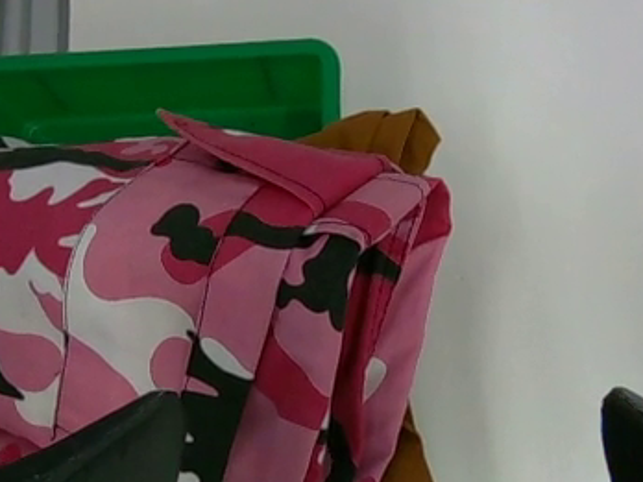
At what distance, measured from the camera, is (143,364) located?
0.341 m

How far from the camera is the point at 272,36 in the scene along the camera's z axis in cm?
54.6

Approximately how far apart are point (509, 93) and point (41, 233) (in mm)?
319

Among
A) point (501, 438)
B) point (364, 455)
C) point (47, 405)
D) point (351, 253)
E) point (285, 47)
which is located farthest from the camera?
point (285, 47)

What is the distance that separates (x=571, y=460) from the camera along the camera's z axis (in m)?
0.422

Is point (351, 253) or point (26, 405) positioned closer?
point (351, 253)

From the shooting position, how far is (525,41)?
518 mm

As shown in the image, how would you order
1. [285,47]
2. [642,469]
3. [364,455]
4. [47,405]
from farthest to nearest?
[285,47]
[47,405]
[364,455]
[642,469]

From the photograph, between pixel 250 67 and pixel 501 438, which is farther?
pixel 250 67

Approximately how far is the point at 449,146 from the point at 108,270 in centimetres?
25.9

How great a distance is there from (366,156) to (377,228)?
6.4cm

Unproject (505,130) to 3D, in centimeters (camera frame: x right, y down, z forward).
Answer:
(12.7, -7.6, 49.8)

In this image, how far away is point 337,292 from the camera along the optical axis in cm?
28.9

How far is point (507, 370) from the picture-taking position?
445 millimetres

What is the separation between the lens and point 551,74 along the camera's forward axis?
0.507m

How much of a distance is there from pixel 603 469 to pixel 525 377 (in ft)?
0.240

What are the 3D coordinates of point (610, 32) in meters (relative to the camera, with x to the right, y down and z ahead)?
(0.205, -0.148, 0.512)

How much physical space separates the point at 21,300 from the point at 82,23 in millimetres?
286

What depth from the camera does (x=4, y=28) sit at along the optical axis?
61.2 centimetres

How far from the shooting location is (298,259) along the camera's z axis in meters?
0.299

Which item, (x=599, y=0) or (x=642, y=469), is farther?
(x=599, y=0)

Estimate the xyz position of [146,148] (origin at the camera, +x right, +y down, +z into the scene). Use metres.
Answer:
(-0.094, -0.049, 0.407)

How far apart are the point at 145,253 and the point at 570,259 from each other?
0.905 ft
